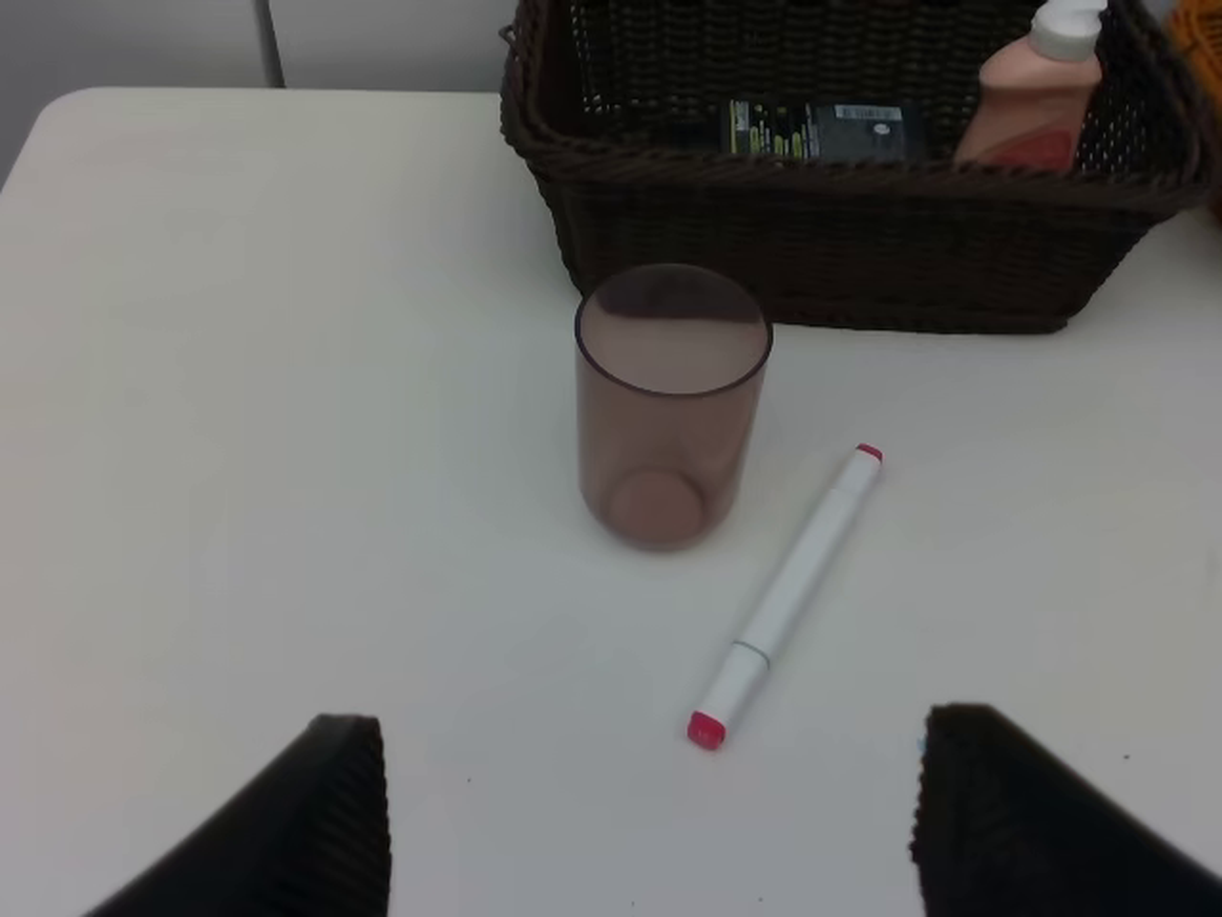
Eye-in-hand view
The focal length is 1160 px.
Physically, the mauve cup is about 111 millimeters in length.
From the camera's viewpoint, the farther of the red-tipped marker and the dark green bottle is the dark green bottle.
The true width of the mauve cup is 64 millimeters.
